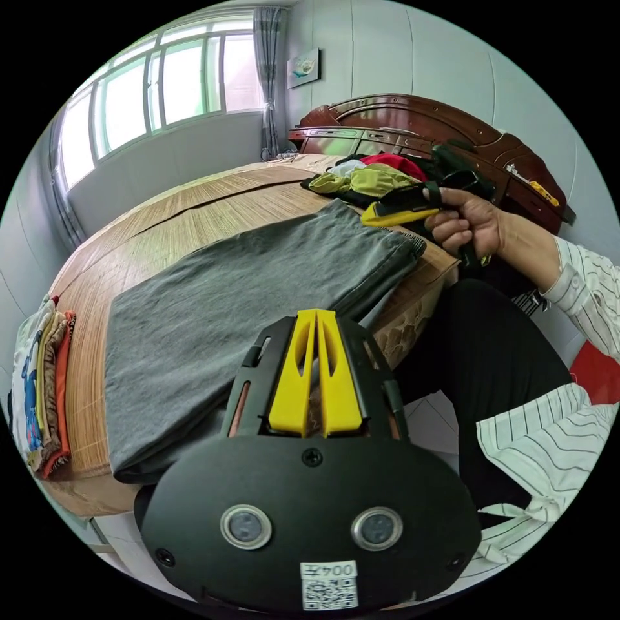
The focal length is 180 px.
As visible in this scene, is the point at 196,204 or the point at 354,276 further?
the point at 196,204

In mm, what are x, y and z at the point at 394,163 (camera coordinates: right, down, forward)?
(324, -594, 516)

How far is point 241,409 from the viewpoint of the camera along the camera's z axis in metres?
0.065

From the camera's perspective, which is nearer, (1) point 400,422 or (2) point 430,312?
(1) point 400,422

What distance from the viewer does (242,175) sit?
40.46 inches

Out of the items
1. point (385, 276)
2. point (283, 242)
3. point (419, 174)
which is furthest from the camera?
point (419, 174)

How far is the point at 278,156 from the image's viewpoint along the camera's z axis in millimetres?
1513

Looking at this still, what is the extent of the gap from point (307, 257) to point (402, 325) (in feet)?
0.704

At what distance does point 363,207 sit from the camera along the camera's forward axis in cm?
56.8

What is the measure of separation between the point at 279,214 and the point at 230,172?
48.98 inches

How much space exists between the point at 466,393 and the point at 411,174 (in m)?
0.747

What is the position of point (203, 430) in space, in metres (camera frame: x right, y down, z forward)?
(-0.117, 0.124, 0.154)

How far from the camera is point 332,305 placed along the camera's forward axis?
0.824 ft

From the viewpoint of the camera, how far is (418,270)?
1.142 ft

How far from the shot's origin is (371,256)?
1.040 feet

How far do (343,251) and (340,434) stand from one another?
1.074ft

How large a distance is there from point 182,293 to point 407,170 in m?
0.833

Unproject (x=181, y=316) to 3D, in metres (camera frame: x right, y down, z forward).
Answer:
(-0.206, 0.001, 0.247)

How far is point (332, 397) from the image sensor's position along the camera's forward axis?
70mm

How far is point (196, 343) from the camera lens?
0.724 feet

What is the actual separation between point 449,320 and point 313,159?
5.594ft

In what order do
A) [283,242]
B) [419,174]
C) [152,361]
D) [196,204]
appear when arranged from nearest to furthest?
[152,361] < [283,242] < [419,174] < [196,204]

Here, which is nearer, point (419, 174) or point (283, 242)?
point (283, 242)
